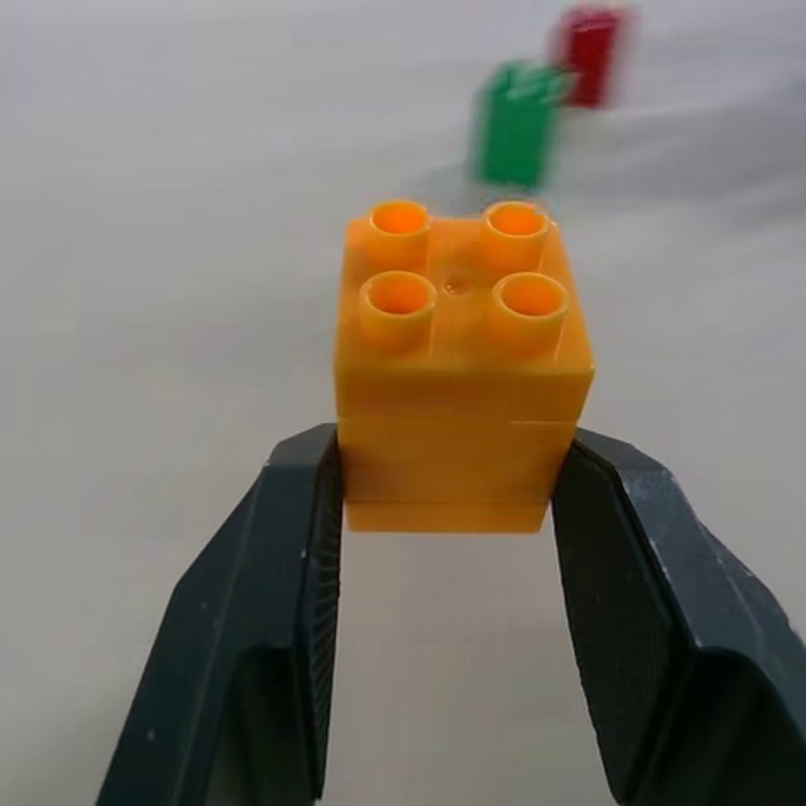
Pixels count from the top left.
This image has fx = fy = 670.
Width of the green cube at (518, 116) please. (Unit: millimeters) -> ~31 mm
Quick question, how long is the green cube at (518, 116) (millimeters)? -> ~46 mm
